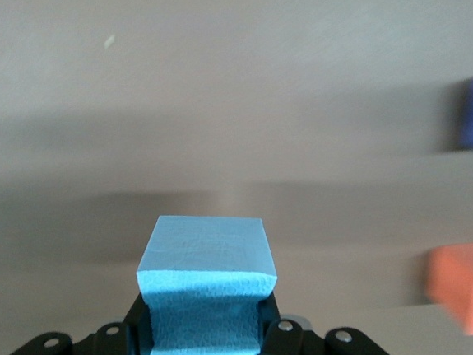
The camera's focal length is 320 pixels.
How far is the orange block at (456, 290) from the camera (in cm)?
31.6
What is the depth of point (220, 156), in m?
0.286
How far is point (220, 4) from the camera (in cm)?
24.9
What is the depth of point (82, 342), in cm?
11.4
